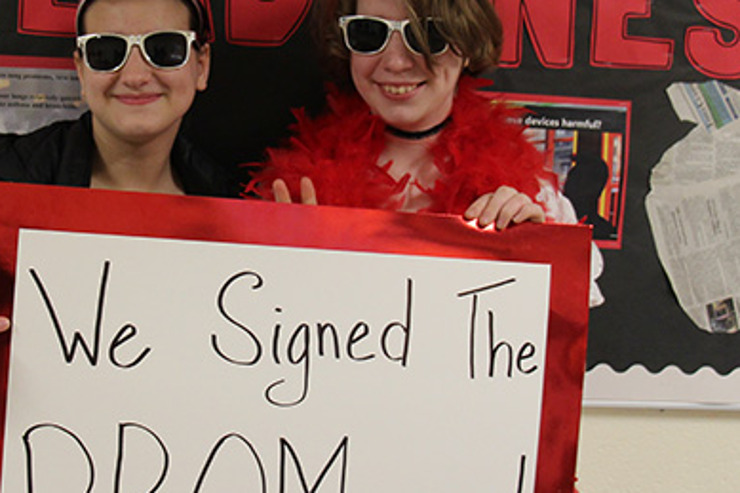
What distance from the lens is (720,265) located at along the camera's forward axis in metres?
1.43

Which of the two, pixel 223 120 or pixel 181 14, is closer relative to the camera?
pixel 181 14

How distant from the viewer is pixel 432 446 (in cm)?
99

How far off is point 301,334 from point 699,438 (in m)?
0.80

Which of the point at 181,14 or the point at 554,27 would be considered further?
the point at 554,27

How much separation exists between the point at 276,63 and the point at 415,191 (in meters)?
0.32

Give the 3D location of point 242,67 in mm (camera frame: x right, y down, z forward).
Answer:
(-188, -263, 1306)

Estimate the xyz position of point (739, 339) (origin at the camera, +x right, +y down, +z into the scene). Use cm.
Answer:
(56, 14, 144)

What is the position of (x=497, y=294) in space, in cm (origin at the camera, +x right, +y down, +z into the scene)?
(14, 5, 99)

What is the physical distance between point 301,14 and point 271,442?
65 centimetres

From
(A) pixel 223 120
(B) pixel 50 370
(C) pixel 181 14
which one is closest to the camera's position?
(B) pixel 50 370

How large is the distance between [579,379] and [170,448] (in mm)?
447

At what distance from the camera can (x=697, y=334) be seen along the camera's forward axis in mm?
1434

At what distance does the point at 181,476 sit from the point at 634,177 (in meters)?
0.82

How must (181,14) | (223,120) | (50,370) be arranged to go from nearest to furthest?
(50,370) < (181,14) < (223,120)

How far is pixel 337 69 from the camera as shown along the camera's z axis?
48.7 inches

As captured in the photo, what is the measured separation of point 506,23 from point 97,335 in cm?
78

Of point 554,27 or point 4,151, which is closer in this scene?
point 4,151

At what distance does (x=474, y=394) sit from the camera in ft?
3.27

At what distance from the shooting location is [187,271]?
928mm

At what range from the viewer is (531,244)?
3.28ft

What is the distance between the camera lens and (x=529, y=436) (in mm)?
1011

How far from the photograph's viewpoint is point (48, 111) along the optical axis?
1.26 metres
